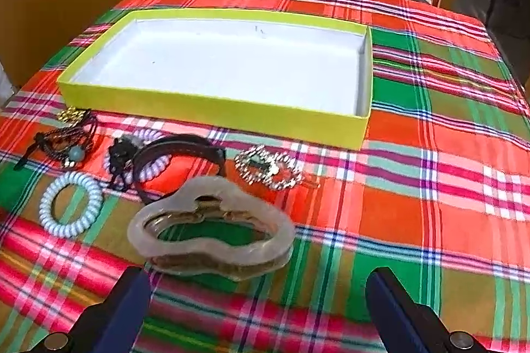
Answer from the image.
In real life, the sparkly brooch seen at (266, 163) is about 5.1 centimetres long.
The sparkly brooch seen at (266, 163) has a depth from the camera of 23.7 centimetres.
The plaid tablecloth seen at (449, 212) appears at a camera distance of 20.7 centimetres.
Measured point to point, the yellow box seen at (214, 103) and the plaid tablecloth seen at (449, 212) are 18.8 centimetres apart.
